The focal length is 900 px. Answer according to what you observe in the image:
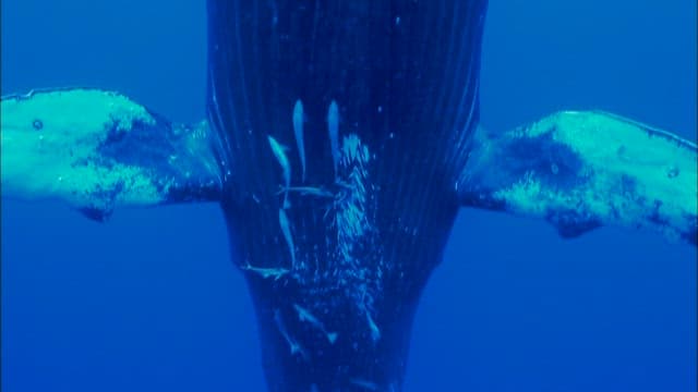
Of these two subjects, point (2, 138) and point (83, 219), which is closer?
point (2, 138)

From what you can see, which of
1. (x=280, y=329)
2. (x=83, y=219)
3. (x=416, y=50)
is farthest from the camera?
(x=83, y=219)

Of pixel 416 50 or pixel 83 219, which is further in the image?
pixel 83 219

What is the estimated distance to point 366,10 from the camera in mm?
4316

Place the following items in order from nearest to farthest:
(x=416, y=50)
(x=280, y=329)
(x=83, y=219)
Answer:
(x=416, y=50), (x=280, y=329), (x=83, y=219)

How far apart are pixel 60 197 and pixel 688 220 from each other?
3.39 meters

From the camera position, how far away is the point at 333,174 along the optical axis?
4770 mm

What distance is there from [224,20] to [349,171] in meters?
1.03

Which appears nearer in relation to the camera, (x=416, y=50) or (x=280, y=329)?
(x=416, y=50)

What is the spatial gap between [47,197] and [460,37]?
241 centimetres

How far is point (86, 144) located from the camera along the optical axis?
509 centimetres

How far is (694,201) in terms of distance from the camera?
473 centimetres

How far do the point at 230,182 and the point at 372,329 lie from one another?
1.21 meters

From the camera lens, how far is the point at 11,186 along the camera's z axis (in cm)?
485

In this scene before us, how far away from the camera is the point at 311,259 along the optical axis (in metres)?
5.07

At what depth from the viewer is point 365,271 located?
511 centimetres

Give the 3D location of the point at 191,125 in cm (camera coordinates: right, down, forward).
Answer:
(-97, -43, 551)

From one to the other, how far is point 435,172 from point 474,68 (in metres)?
0.64

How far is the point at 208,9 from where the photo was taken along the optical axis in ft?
16.2

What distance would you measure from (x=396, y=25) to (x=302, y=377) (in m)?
2.36

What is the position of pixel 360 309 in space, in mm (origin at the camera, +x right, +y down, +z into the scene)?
(67, 664, 5215)

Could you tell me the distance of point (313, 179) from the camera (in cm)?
480

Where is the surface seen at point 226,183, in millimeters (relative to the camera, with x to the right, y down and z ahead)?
(-720, -74, 5254)
